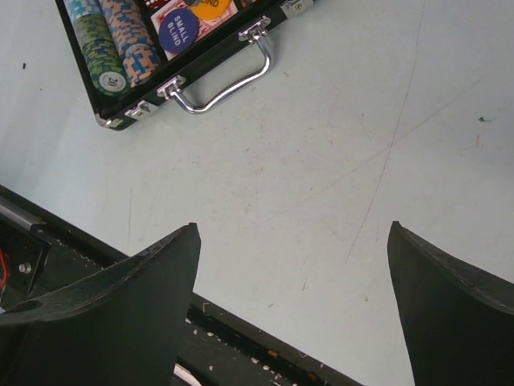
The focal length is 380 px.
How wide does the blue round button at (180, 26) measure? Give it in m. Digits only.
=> 0.046
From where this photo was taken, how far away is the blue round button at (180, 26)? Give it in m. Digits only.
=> 0.386
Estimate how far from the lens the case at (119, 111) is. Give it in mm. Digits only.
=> 397
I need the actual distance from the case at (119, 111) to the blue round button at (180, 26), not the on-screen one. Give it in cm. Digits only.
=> 10.9
